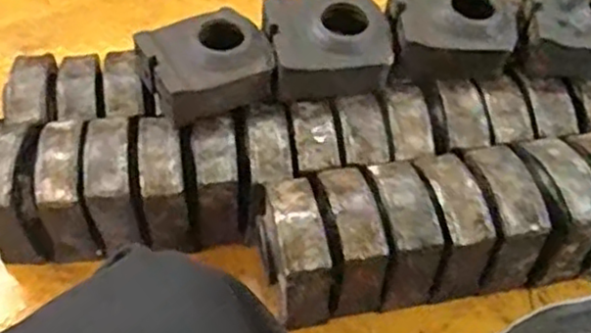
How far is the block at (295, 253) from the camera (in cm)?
100.2
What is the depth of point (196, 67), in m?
1.021
